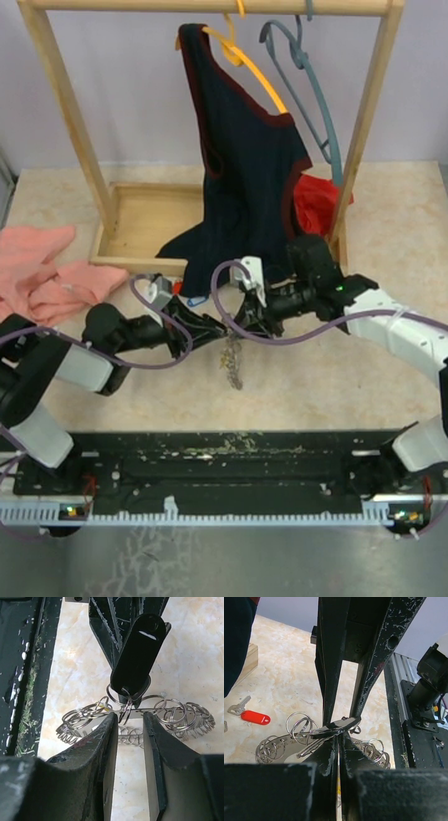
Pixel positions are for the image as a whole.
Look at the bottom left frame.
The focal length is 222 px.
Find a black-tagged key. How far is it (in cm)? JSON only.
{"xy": [136, 657], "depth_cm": 13.0}
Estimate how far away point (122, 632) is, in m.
0.128
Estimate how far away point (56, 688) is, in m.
0.313
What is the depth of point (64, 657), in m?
0.326
